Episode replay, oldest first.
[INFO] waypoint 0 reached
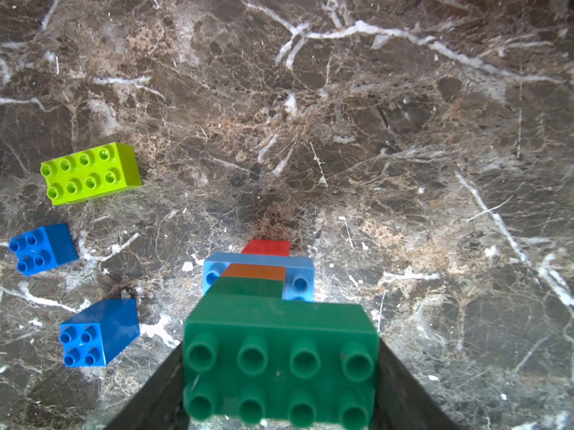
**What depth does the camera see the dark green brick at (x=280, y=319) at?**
Looks like 8.3 cm.

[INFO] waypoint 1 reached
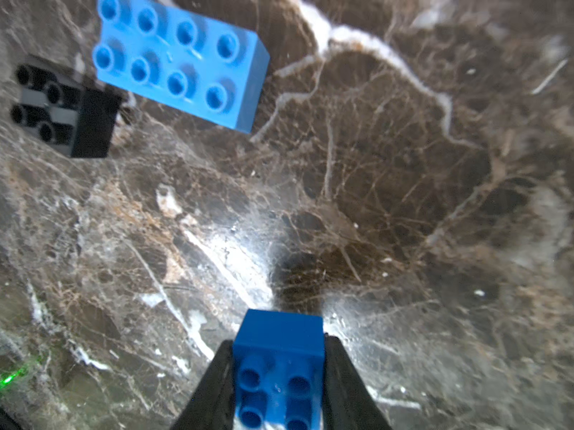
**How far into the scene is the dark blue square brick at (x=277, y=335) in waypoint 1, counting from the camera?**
I'd say 8.7 cm.

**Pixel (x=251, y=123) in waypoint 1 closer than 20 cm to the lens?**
Yes

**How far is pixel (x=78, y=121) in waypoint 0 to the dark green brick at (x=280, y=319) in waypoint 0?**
approx 22.9 cm

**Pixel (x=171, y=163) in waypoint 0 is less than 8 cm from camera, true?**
No

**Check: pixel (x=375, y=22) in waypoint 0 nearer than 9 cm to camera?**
No

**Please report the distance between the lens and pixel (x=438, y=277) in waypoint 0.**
I'd estimate 19.2 cm.

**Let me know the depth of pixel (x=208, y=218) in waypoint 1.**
It's 12.2 cm away.

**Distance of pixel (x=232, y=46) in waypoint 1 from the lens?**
That's 8.6 cm.

